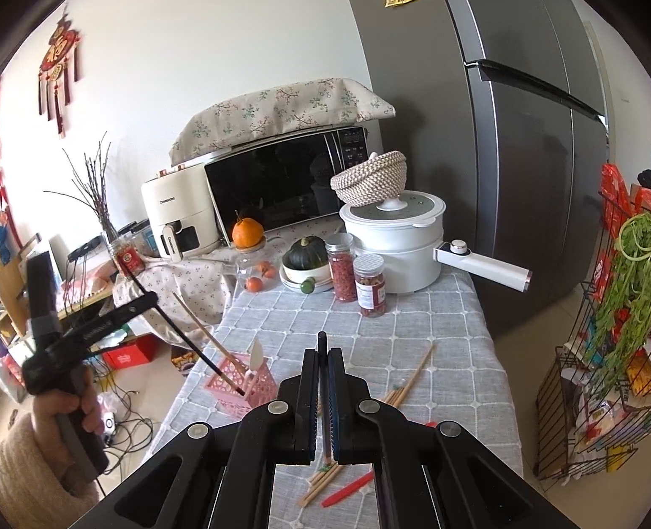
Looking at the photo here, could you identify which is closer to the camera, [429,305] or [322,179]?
[429,305]

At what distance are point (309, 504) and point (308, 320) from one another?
0.38m

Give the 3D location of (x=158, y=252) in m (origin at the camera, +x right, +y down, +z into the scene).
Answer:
(-0.590, -0.055, 0.790)

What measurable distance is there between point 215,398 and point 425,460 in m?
0.46

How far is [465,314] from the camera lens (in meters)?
0.47

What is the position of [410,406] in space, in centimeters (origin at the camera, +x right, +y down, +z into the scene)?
(12.9, 20.9, 33.1)

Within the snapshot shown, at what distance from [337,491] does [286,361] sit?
26.4cm

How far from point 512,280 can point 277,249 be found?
0.58 meters

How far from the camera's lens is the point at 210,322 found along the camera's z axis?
809 millimetres

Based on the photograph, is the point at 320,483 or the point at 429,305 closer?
the point at 320,483

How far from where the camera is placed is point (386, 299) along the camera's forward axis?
0.56 meters

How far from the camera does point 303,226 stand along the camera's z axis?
2.562ft

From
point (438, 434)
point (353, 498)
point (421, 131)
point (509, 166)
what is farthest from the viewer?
point (421, 131)

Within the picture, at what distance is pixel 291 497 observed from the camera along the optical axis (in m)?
0.23

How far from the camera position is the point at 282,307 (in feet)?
1.99

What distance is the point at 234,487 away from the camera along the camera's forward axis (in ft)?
0.13

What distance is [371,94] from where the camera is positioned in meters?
0.57

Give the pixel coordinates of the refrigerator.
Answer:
(534, 161)
